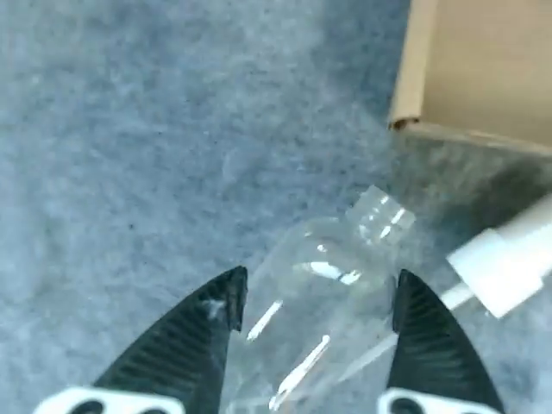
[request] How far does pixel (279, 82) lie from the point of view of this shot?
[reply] roughly 13.7 cm
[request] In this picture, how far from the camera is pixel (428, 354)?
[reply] roughly 8.7 cm
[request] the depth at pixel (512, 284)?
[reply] roughly 10.8 cm
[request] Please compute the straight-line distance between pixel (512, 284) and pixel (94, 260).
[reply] roughly 15.7 cm
